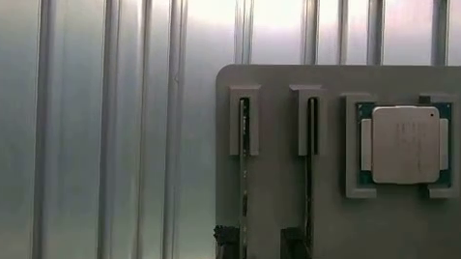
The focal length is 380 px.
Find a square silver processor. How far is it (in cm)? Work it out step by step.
Location: (404, 130)
Edge pixels: (405, 106), (405, 183)
Size in the image = 183 - 106 = 77 px
Actual size ≈ 4.2 cm
Depth = focal length × actual size / size in the image = 380 × 4.2 / 77 = 20.7 cm
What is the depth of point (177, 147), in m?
0.229
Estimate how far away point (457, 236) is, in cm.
22.3
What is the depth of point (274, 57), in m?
0.229
